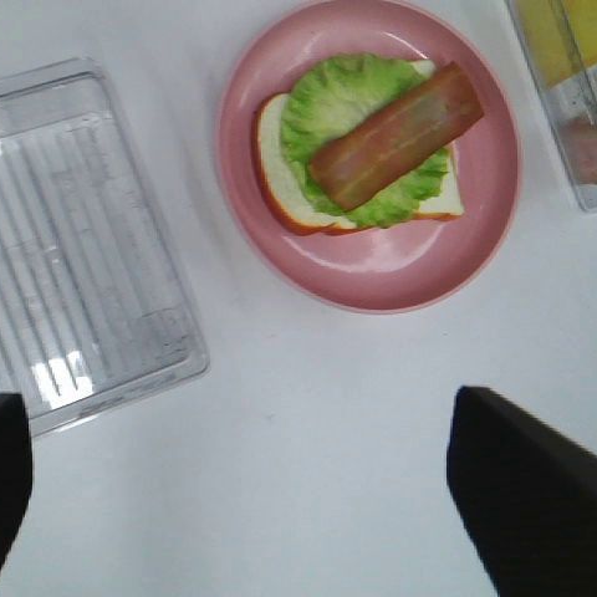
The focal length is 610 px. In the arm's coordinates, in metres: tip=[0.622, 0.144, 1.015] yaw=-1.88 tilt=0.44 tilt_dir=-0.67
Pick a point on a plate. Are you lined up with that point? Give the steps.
Plate: pixel (406, 266)
Where the gripper would land: (156, 339)
Gap right in the picture ≈ 0.170 m
Gap up in the picture ≈ 0.052 m
Picture right, in the arm's axes = (cos(yaw), sin(yaw)) = (cos(-1.88), sin(-1.88)) = (-0.304, -0.953)
Picture up, in the arm's axes = (-sin(yaw), cos(yaw)) = (0.953, -0.304)
Move = gap right · picture right + gap up · picture up = 0.170 · (-0.304, -0.953) + 0.052 · (0.953, -0.304) = (-0.002, -0.178) m
Goal = tip + move = (0.622, 0.144) + (-0.002, -0.178) = (0.620, -0.034) m
Distance to move = √((-0.002)² + (-0.178)²) = 0.178 m
Lined up (within 0.02 m)? 0.178 ≥ 0.02, so no
